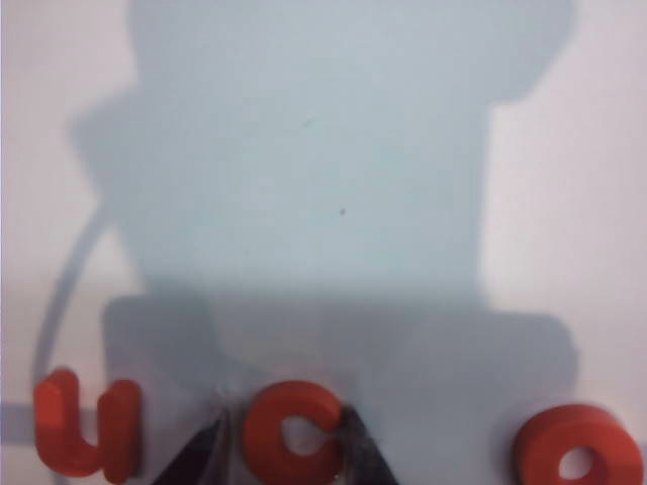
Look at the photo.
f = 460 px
3D distance between pixel (12, 160) and pixel (632, 277): 12 centimetres
pixel (11, 358) observed depth: 10 centimetres
3D distance between pixel (503, 423) and pixel (11, 358): 11 centimetres
sensor-to-pixel (503, 423) distance: 10 centimetres
distance from camera to pixel (36, 438): 10 centimetres
